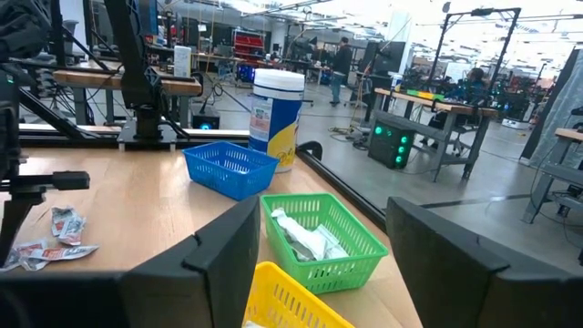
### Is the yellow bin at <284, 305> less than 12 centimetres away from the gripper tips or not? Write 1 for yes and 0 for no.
0

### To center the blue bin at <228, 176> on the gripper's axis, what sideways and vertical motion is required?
left: 12.4 centimetres / down: 14.5 centimetres

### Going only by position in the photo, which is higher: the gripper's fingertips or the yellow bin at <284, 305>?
the gripper's fingertips

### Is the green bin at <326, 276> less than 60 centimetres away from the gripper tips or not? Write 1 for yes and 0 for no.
1

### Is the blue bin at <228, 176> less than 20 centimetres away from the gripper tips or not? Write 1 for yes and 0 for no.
0

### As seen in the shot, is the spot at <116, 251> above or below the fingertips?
below

